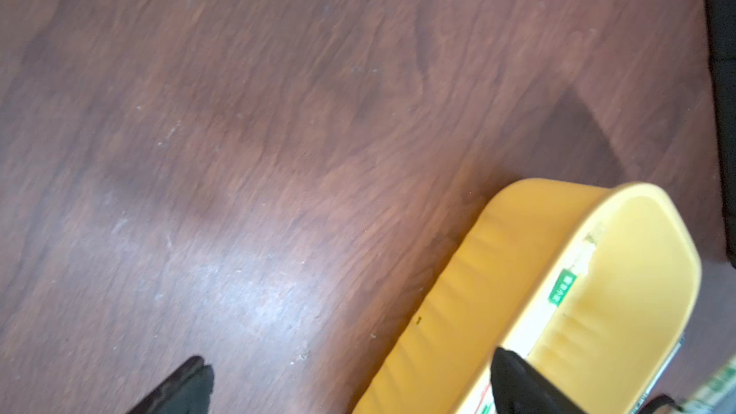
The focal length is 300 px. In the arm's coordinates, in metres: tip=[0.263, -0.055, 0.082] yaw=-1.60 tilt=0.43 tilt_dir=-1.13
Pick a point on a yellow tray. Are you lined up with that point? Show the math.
Yellow tray: at (604, 345)
Where the gripper would land: (308, 256)
Offset right in the image ≈ 0.237 m
Offset up in the image ≈ -0.112 m
Image right, in the arm's axes = (cos(yaw), sin(yaw)) = (cos(-1.60), sin(-1.60)) = (-0.029, -1.000)
Image up, in the arm's axes = (-sin(yaw), cos(yaw)) = (1.000, -0.029)
Move = offset right * image right + offset up * image up = 0.237 * (-0.029, -1.000) + (-0.112) * (1.000, -0.029) = (-0.119, -0.234) m
New position = tip + move = (0.263, -0.055) + (-0.119, -0.234) = (0.144, -0.289) m
Length of the move = sqrt((-0.119)^2 + (-0.234)^2) = 0.263 m
Lined up (within 0.02 m)? 0.263 >= 0.02, so no
